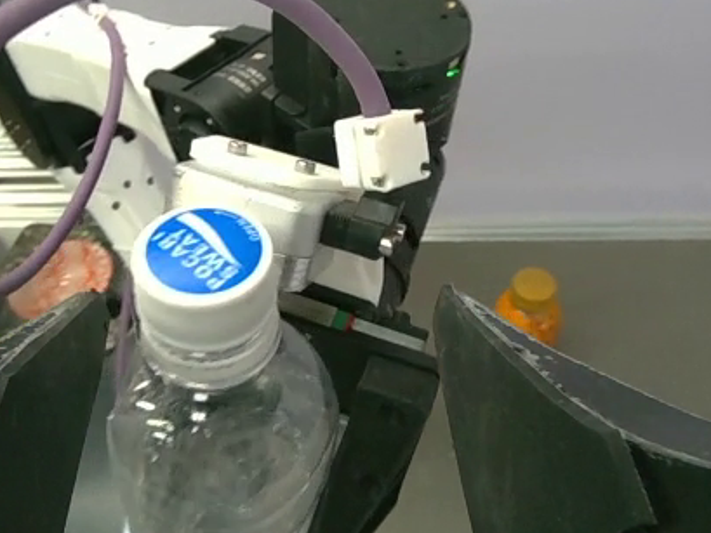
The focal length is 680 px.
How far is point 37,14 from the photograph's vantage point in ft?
0.476

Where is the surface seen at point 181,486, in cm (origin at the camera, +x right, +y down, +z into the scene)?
(-4.2, 5.3, 16.5)

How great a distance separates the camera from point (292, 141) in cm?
27.8

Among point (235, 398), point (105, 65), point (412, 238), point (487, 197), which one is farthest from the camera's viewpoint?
point (487, 197)

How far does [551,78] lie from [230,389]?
69.8cm

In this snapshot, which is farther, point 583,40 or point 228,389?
point 583,40

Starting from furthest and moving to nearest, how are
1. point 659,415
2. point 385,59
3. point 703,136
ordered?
point 703,136
point 385,59
point 659,415

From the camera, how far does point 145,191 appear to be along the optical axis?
20.77 inches

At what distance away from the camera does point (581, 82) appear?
0.766 m

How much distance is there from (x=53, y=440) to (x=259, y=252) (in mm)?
53

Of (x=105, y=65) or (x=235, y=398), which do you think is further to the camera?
(x=105, y=65)

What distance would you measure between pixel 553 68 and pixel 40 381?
73.9 cm

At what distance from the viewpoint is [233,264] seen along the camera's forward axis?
13.7 cm

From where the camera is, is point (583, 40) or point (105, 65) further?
point (583, 40)

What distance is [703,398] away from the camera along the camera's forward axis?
71.0cm

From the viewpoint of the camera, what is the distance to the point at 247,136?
0.958 feet

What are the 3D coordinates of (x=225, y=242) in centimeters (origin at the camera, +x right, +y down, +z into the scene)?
(-2.7, -0.5, 14.1)

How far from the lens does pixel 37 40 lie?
0.399 meters

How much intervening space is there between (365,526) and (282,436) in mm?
81

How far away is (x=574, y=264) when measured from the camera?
82.3 cm

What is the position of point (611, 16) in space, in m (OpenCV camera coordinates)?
(0.260, -0.256, 0.703)

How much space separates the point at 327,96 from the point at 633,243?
0.687 m

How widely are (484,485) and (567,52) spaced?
702 mm
